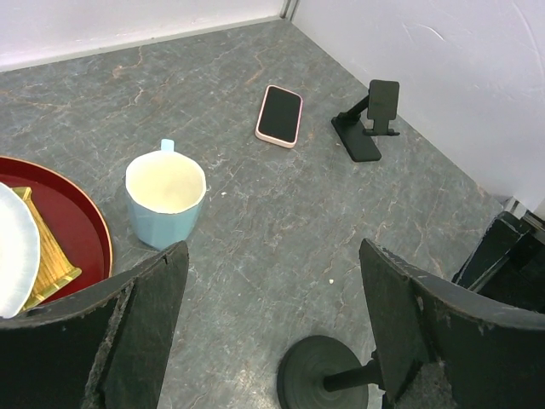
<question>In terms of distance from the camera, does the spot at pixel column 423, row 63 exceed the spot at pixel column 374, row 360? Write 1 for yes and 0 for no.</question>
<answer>1</answer>
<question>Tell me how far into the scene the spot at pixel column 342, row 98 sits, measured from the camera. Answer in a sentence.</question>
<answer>The camera sees the spot at pixel column 342, row 98 at a depth of 74.6 cm.</answer>
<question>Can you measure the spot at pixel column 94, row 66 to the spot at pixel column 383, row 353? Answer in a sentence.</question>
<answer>A string stretched from the spot at pixel column 94, row 66 to the spot at pixel column 383, row 353 would measure 63.4 cm.</answer>
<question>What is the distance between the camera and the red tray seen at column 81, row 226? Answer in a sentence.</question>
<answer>The range from the camera to the red tray seen at column 81, row 226 is 40.5 cm.</answer>
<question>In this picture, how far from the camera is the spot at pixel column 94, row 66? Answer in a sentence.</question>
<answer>The distance from the camera to the spot at pixel column 94, row 66 comes out to 56.1 cm.</answer>
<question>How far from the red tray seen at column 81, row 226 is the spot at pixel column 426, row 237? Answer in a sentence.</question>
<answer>A string stretched from the spot at pixel column 426, row 237 to the red tray seen at column 81, row 226 would measure 53.7 cm.</answer>
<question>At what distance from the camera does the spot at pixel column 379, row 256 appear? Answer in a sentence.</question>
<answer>The spot at pixel column 379, row 256 is at a depth of 12.0 cm.</answer>
